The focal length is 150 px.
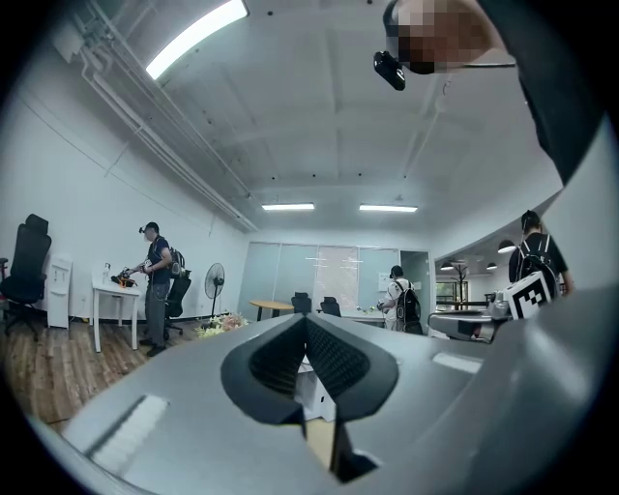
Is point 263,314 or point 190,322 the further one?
point 263,314

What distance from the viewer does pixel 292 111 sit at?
6.366 feet

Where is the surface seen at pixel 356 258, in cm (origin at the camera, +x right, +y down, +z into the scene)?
(131.6, 34.8, 386.4)

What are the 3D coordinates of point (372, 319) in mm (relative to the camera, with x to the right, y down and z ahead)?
(1194, 1365, 2403)

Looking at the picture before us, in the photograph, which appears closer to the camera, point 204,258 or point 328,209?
point 204,258

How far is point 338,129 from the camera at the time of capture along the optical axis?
2193 mm

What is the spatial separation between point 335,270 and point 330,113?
3491mm

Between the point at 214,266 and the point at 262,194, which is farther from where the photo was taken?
the point at 262,194

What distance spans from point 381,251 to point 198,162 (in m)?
5.10

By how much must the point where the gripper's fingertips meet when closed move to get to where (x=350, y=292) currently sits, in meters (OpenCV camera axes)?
(1.094, 1.161, 3.508)

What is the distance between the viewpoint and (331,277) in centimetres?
383.2

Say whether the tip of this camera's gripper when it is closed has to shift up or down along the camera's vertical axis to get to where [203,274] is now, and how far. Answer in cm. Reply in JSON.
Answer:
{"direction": "down", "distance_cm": 61.5}

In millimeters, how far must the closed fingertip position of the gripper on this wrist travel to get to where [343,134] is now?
3115

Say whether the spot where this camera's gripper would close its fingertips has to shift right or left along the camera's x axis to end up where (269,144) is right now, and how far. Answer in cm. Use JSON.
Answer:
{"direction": "left", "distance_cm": 81.7}

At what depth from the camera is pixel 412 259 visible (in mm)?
4216

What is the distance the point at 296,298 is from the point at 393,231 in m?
3.32

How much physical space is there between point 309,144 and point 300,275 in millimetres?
3190

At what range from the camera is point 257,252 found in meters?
4.42

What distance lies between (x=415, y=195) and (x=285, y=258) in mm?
4163

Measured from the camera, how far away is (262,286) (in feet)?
13.35

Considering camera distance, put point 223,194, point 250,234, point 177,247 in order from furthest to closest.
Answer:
point 250,234 > point 223,194 > point 177,247

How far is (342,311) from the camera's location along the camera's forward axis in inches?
120.47

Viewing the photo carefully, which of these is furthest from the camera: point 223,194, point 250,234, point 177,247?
point 250,234

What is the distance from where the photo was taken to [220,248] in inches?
137.89

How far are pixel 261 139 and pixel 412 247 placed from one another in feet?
15.35

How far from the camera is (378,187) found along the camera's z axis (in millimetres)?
3413

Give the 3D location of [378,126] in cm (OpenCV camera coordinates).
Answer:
(123.4, -210.5, 198.3)
